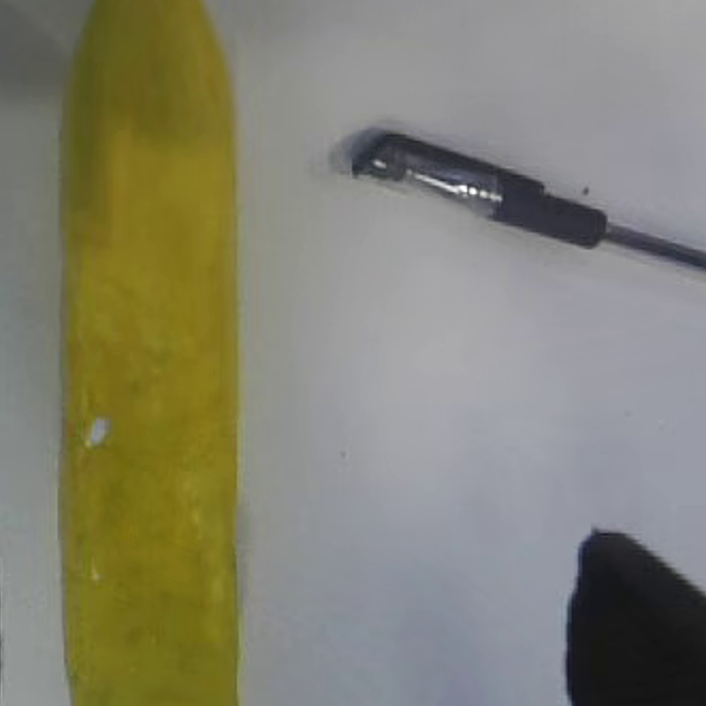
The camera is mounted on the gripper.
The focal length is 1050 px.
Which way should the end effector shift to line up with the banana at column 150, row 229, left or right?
left
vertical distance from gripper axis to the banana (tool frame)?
up 0.7 inches
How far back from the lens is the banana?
~8.1 inches
